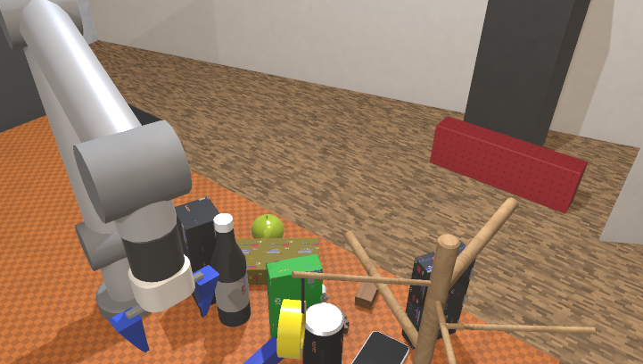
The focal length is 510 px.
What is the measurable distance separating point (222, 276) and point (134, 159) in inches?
15.83

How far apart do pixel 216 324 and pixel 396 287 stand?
357 millimetres

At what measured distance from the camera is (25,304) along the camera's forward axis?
96.3 cm

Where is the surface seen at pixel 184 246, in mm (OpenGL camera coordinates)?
(-243, -115, -902)

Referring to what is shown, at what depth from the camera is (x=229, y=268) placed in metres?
0.849

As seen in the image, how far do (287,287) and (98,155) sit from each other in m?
0.413

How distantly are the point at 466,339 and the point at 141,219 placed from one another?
2.111 feet

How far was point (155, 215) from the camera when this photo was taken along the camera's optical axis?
53.4cm

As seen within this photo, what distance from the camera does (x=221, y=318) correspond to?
3.042ft

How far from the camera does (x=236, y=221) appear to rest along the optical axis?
1.175 m

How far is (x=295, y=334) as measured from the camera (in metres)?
0.417

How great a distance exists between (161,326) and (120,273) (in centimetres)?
12.5

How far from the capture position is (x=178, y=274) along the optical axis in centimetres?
59.1

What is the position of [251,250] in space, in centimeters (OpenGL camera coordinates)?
(-14.4, -13.9, -103.7)

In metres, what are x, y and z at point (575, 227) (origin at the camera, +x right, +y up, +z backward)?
(1.195, -0.213, -2.408)

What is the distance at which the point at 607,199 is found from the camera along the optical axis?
8.502ft

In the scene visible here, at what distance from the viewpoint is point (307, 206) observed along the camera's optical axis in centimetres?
249.5

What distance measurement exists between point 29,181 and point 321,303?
893mm
